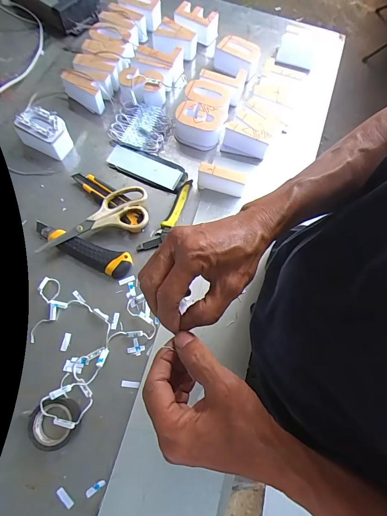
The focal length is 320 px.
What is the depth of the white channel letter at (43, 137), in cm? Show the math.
Opposite edges: (15, 117), (73, 145)
Actual size across the view ≈ 11.5 cm
Size in pixels = √((73 - 15)² + (145 - 117)²) = 64 px
Distance from the camera = focal length × actual size / size in pixels = 320 × 11.5 / 64 = 57.5 cm
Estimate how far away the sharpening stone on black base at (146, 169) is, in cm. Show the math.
Opposite edges: (110, 152), (183, 182)
Actual size across the view ≈ 14.1 cm
Size in pixels = √((183 - 110)² + (182 - 152)²) = 79 px
Distance from the camera = focal length × actual size / size in pixels = 320 × 14.1 / 79 = 57.1 cm
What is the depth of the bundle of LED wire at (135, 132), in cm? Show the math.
Opposite edges: (114, 118), (168, 134)
Actual size across the view ≈ 10.6 cm
Size in pixels = √((168 - 114)² + (134 - 118)²) = 56 px
Distance from the camera = focal length × actual size / size in pixels = 320 × 10.6 / 56 = 60.6 cm
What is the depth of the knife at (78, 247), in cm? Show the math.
Opposite edges: (36, 231), (132, 265)
Actual size across the view ≈ 16.0 cm
Size in pixels = √((132 - 36)² + (265 - 231)²) = 102 px
Distance from the camera = focal length × actual size / size in pixels = 320 × 16.0 / 102 = 50.2 cm
